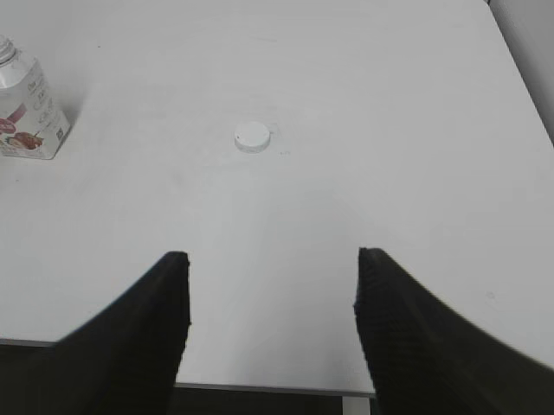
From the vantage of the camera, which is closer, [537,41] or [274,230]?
[274,230]

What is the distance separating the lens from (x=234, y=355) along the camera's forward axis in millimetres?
330

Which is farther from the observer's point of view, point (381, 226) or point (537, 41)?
point (537, 41)

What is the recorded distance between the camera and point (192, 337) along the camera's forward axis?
0.337 m

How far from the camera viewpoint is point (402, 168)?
1.475ft

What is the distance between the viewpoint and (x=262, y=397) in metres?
0.322

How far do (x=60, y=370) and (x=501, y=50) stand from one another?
2.142ft

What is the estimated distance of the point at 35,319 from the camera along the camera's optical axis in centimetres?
34.3

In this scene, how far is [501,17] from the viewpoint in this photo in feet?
2.150

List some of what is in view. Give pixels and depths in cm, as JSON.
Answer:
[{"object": "bottle", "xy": [28, 107], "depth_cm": 39.5}, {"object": "cap", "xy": [253, 137], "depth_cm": 45.7}]

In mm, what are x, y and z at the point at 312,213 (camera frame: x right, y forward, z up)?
(33, 412, -22)

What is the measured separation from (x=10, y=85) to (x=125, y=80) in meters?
0.161

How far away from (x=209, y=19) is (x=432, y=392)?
2.027 ft

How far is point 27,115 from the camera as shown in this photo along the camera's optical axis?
15.69 inches

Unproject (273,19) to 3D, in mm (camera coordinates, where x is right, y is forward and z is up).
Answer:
(-9, 614, 248)

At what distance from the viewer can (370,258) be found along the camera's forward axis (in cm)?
10.9

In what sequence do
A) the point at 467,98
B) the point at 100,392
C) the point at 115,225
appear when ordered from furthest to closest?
the point at 467,98 > the point at 115,225 > the point at 100,392

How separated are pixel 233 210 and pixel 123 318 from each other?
0.329 meters
